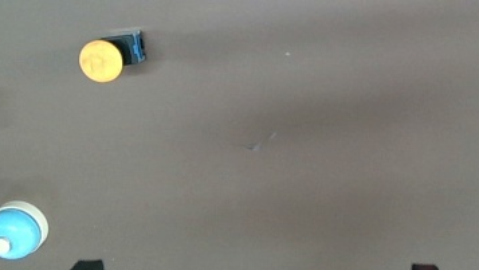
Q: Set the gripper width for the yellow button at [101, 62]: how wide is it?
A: The yellow button at [101, 62]: about 3.8 centimetres.
